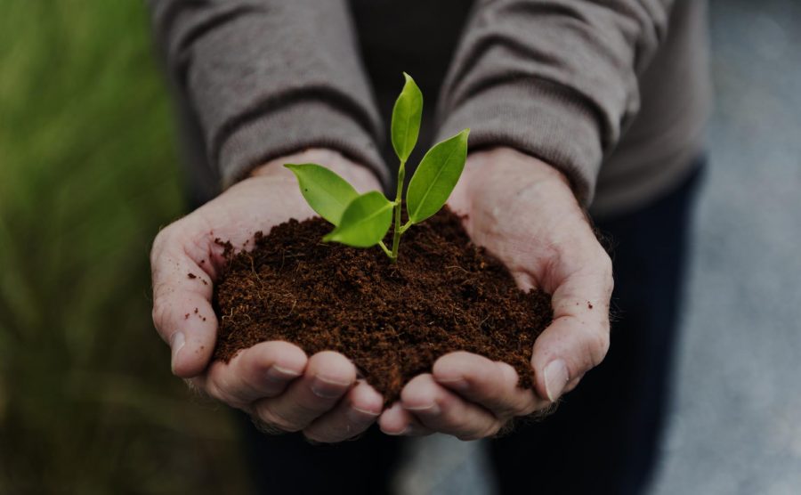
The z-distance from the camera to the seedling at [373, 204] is 19.2 inches.
